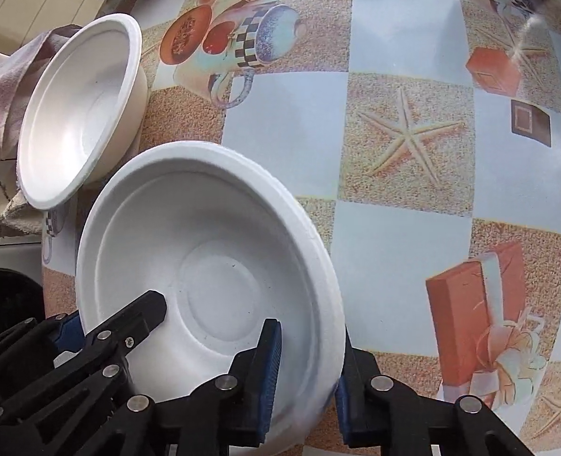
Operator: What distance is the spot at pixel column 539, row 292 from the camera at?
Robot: About 9.3 centimetres.
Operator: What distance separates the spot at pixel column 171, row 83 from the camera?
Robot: It's about 15.7 centimetres away.
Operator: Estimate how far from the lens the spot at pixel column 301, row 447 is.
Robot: About 12.7 centimetres.
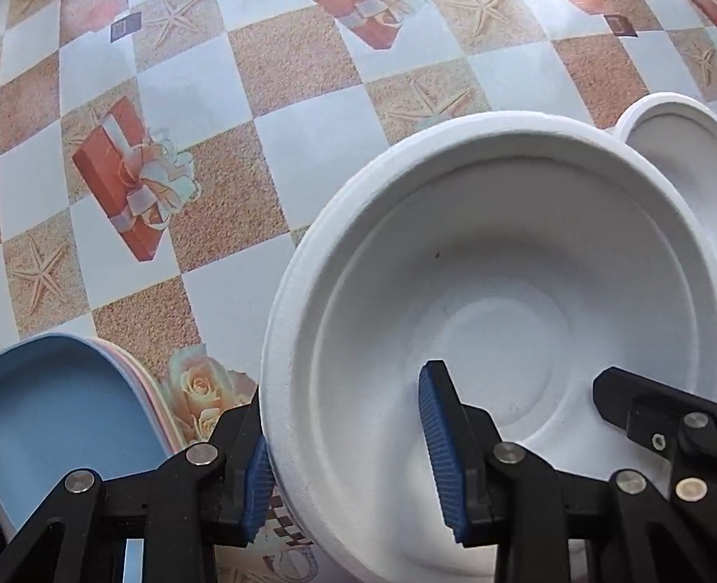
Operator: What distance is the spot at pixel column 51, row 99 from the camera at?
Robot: About 22.2 centimetres.
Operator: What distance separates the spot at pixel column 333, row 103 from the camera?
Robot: It's about 22.4 centimetres away.
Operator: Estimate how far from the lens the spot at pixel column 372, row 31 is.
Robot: About 22.6 centimetres.
